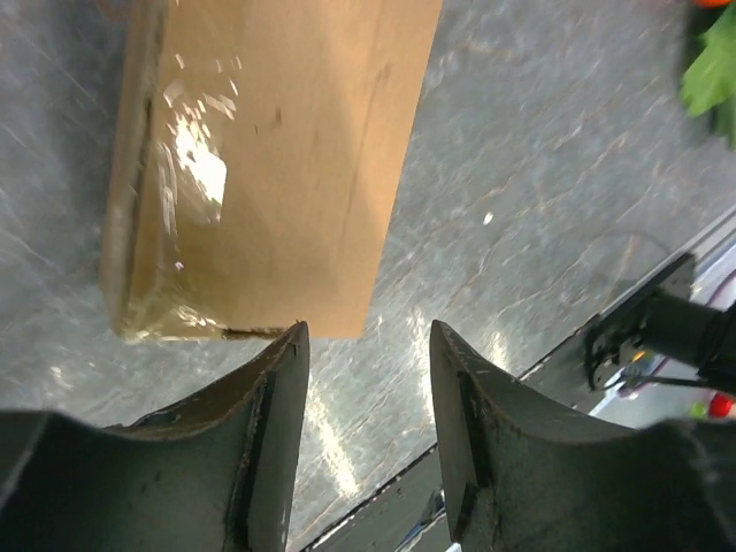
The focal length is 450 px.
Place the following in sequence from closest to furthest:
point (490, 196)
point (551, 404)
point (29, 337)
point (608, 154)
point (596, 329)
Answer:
1. point (551, 404)
2. point (29, 337)
3. point (490, 196)
4. point (608, 154)
5. point (596, 329)

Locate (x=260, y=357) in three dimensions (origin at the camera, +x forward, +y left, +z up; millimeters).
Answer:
(113, 29, -20)

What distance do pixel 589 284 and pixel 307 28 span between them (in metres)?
0.34

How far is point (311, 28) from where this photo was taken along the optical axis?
5.54 inches

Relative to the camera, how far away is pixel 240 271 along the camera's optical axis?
0.15m

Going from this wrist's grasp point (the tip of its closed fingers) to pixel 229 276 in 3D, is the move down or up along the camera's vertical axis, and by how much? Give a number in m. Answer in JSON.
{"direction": "up", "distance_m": 0.020}

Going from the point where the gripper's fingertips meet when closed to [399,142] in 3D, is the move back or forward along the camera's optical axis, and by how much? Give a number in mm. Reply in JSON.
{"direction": "forward", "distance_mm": 24}

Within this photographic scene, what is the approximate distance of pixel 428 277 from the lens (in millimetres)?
276

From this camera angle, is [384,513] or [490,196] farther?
[384,513]

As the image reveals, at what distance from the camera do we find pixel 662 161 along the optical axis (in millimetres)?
407

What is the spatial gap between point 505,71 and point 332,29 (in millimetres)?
154

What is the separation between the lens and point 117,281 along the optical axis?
14.1cm

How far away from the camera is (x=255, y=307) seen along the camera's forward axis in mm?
159

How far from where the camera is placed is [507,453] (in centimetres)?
6.4

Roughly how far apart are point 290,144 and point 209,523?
116 mm

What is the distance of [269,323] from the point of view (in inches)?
6.47

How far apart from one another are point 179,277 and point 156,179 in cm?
3.1

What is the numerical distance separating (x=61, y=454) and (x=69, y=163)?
0.509 feet

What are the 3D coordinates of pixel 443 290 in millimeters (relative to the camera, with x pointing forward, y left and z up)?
(287, -43, -8)

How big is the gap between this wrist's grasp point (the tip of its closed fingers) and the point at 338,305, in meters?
0.03

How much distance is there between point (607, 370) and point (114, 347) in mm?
428

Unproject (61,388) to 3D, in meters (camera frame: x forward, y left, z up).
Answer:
(0.176, 0.124, -0.044)

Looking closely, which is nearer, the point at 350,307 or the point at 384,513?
the point at 350,307

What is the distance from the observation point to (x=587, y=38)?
0.30 meters

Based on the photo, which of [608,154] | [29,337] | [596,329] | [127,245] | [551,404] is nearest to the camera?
[551,404]

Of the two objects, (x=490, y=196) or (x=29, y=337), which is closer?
(x=29, y=337)

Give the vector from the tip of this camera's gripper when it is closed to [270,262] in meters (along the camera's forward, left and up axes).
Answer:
(0.008, 0.034, 0.024)
